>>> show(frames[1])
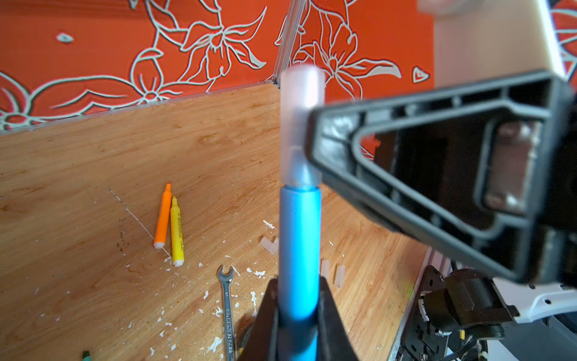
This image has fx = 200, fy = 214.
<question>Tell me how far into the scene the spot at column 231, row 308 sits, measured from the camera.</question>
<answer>Depth: 31.1 cm.</answer>
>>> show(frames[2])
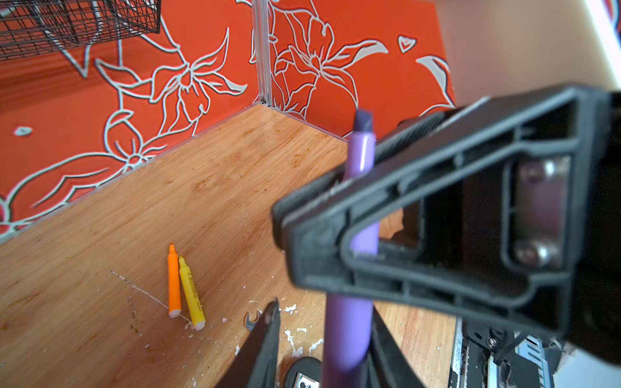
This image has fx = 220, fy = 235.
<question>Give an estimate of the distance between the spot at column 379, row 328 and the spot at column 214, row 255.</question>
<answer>About 38.5 cm apart.</answer>
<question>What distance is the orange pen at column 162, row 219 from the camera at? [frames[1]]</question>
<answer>Its depth is about 34.7 cm.</answer>
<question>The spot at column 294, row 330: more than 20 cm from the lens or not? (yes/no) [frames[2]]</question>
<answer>Yes</answer>
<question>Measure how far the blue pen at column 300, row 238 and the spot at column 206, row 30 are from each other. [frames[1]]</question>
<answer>The distance is about 63.5 cm.</answer>
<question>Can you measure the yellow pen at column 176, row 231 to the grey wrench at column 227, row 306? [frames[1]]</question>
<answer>Just about 14.2 cm.</answer>
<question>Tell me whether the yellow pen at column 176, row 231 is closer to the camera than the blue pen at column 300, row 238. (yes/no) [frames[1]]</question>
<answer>No</answer>
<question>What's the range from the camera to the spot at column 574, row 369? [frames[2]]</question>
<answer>It's about 32.6 cm away.</answer>
